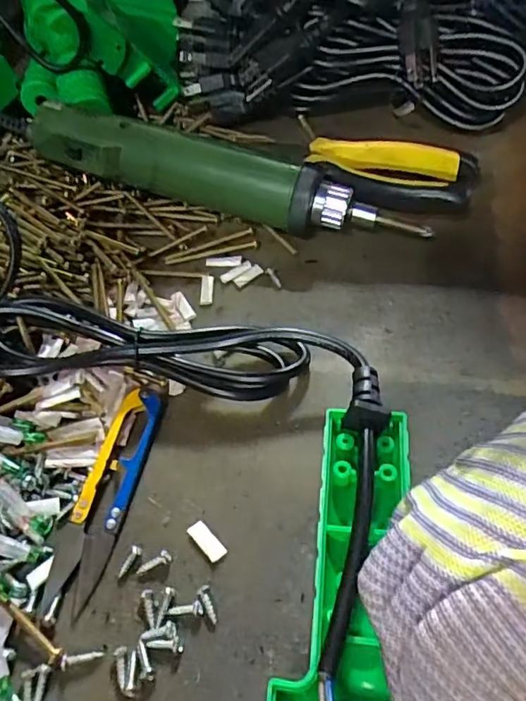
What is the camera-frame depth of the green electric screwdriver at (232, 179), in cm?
32.1
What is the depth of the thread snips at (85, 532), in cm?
23.6
